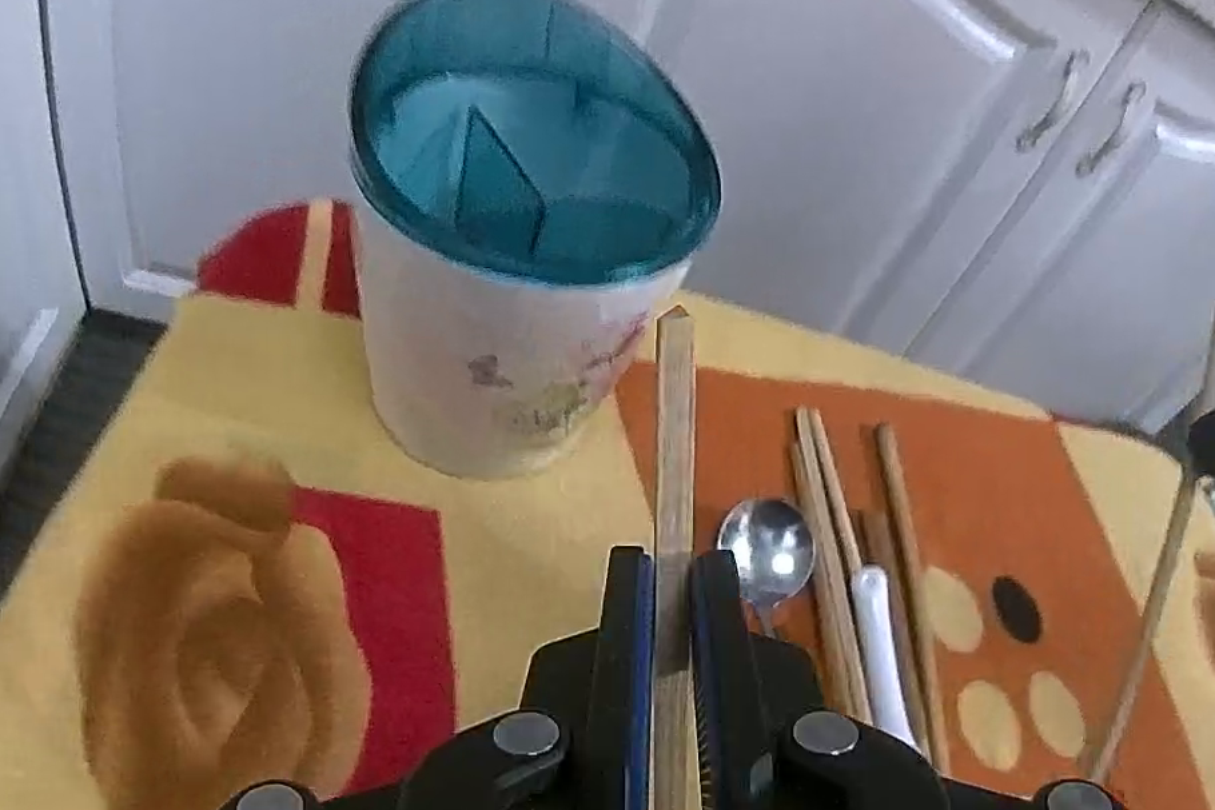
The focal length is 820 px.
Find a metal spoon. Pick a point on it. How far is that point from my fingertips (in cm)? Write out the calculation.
Where the fingertips would meet: pixel (662, 596), depth ≈ 13.1 cm
Metal spoon: pixel (768, 535), depth ≈ 30.4 cm
Ahead = object depth − fingertip depth = 30.4 − 13.1 = 17.3 cm
Right of the fingertips ≈ 3.9 cm
Down from the fingertips ≈ 2.3 cm
Total distance = √(ahead² + right² + down²) = √(17.3² + 3.9² + 2.3²) = 17.9 cm
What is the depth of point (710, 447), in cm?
35.0
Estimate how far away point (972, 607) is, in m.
0.337
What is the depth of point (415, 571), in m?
0.270
